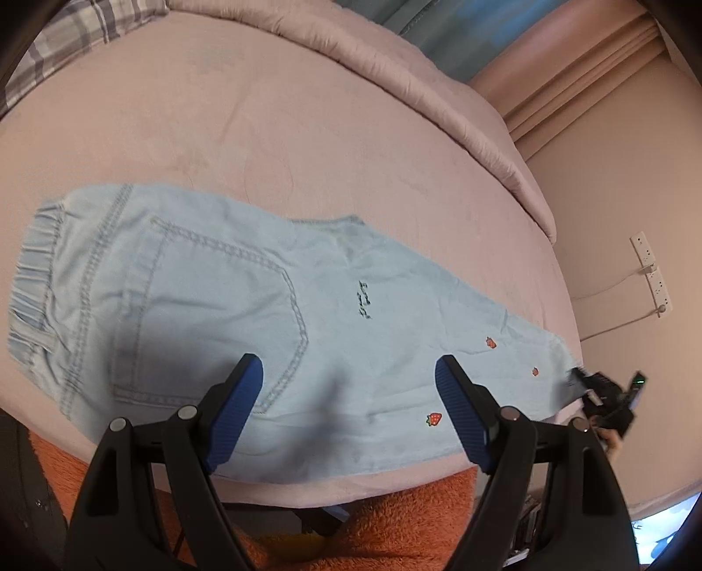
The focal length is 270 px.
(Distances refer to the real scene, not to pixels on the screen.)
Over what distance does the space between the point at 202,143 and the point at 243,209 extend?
0.102 m

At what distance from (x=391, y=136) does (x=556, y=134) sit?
164.2 cm

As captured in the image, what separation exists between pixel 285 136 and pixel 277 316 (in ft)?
0.661

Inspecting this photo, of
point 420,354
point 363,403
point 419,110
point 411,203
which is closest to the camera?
point 363,403

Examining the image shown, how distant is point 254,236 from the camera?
0.180 meters

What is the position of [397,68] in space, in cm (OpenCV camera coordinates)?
(10.6, -51.8, 47.4)

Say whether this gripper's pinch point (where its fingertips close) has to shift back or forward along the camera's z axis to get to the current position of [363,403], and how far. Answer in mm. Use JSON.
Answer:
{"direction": "forward", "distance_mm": 50}

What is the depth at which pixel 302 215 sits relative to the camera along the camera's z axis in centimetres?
22.2

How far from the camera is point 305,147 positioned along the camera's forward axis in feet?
0.866

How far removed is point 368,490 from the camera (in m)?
0.154

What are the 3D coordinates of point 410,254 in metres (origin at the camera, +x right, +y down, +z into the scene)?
(0.057, -0.033, 0.262)

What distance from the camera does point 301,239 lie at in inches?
8.13

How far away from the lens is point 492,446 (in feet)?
0.203

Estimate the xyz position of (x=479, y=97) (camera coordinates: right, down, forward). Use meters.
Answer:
(0.636, -0.956, 0.991)

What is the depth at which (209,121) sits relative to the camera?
8.08 inches

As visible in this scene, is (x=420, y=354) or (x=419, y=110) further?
(x=419, y=110)

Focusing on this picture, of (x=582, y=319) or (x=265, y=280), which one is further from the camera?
(x=582, y=319)

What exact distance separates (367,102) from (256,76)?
0.725 ft

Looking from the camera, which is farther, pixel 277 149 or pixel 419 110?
pixel 419 110

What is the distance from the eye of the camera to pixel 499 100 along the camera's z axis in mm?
1069

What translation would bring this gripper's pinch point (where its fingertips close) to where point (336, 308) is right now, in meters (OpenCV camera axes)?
(-0.011, -0.020, 0.071)

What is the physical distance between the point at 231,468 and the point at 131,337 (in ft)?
0.298

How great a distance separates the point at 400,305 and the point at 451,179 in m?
0.344

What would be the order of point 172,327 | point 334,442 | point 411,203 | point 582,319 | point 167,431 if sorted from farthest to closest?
point 582,319 > point 411,203 > point 334,442 > point 172,327 > point 167,431

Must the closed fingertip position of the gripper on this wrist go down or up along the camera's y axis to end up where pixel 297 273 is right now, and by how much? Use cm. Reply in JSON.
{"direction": "up", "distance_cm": 4.5}

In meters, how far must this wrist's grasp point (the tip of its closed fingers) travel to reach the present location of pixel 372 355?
0.076

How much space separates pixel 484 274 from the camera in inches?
14.55
